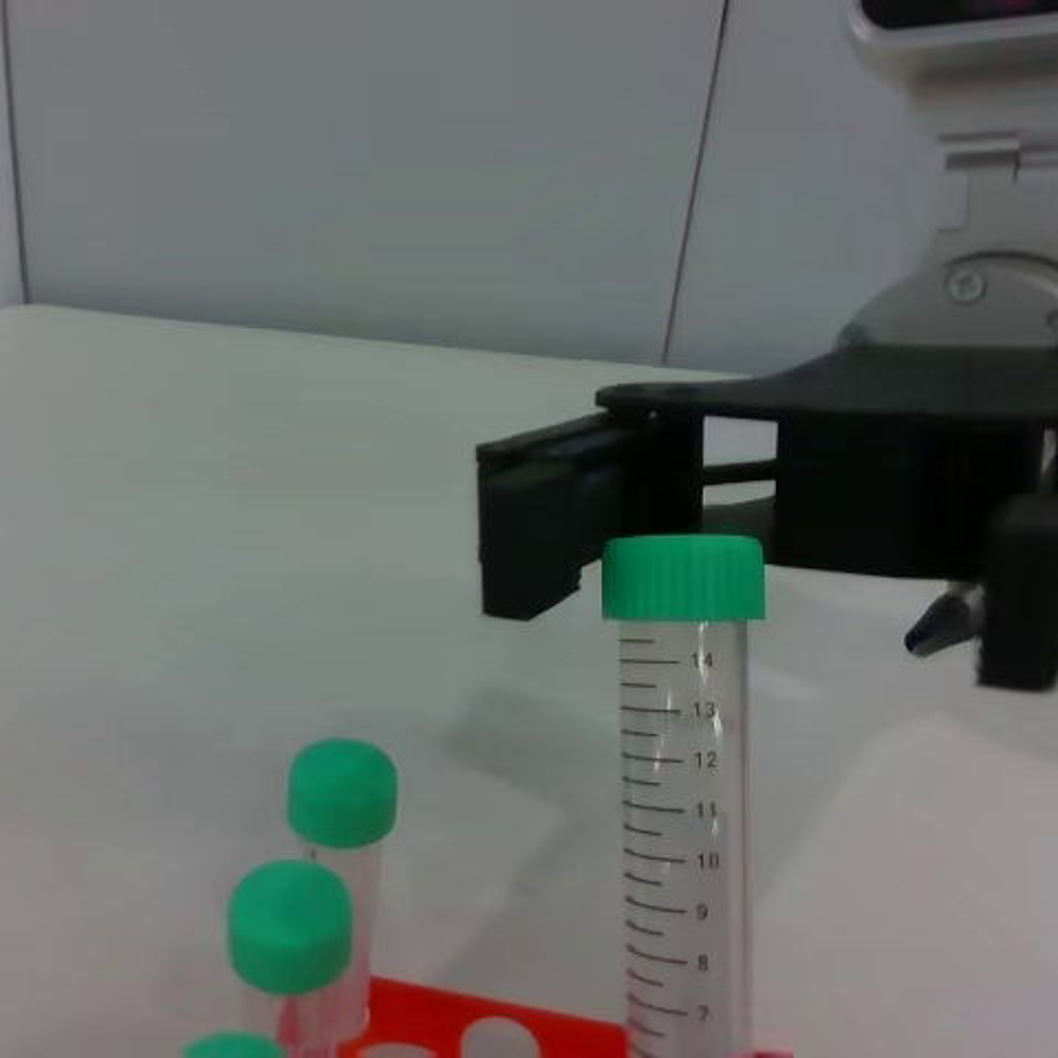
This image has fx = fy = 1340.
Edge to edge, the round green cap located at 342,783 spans 20 millimetres.
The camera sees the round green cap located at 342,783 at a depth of 253 millimetres.
